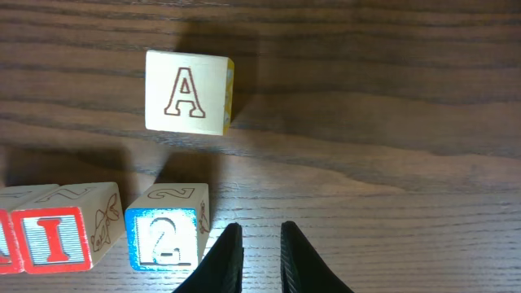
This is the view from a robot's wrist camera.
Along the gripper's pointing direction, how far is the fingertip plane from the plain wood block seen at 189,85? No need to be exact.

3 cm

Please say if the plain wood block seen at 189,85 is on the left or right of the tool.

left

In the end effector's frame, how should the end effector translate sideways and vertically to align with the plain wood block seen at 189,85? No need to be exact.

left: 3 cm, then up: 5 cm

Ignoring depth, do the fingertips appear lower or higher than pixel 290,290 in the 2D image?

higher

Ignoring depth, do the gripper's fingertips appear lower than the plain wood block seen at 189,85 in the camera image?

yes

